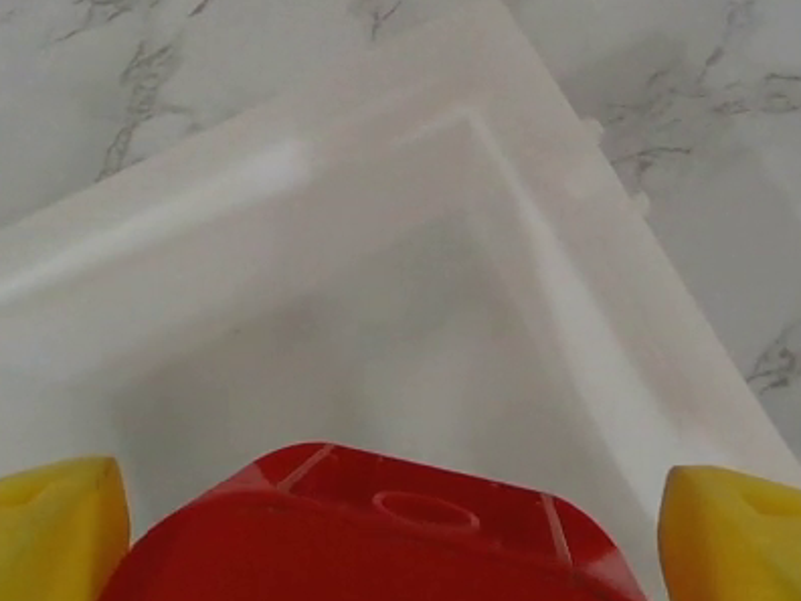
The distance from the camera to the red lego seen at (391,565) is 2.7 in.
